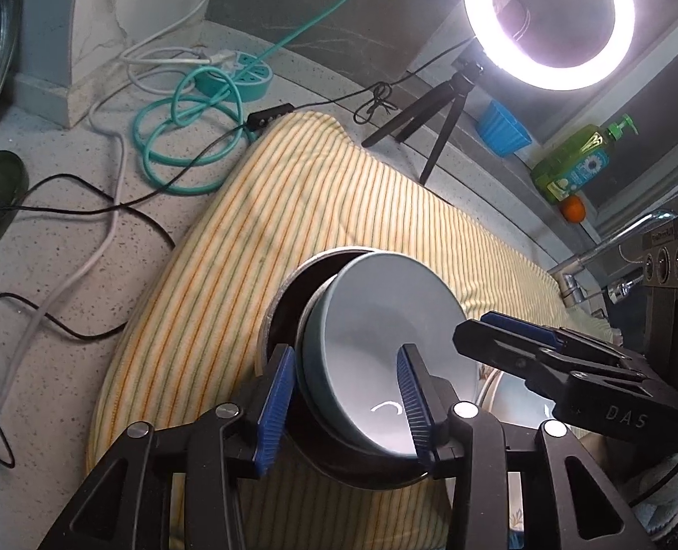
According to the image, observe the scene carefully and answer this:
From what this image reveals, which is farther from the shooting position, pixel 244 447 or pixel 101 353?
pixel 101 353

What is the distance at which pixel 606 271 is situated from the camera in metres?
0.642

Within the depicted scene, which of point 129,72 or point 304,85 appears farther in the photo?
point 304,85

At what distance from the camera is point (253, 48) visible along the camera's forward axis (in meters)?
0.390

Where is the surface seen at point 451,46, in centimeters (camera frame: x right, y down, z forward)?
(20.7, -42.9, 43.2)

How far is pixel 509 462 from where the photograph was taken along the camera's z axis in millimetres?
63

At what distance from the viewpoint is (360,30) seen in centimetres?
35.8

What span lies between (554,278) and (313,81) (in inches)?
22.21

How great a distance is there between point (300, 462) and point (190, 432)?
137 millimetres

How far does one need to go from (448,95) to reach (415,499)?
455 mm

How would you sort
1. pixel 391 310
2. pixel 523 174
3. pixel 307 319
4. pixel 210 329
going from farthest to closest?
1. pixel 523 174
2. pixel 210 329
3. pixel 391 310
4. pixel 307 319

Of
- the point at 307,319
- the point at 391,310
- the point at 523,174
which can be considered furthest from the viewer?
the point at 523,174

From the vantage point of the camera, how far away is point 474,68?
0.304 metres

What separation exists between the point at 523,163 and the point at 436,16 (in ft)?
1.294

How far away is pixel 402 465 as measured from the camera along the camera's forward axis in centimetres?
14.6

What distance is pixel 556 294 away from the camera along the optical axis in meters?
0.473

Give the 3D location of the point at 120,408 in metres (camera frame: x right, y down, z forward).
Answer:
(-0.133, 0.081, 0.139)

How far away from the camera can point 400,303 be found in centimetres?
17.5

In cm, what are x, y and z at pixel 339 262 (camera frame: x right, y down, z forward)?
(0.0, -0.7, 17.7)

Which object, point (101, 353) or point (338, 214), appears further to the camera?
point (338, 214)

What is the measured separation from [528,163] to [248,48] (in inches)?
24.49

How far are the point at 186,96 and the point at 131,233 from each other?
20.5 cm

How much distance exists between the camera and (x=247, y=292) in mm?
218
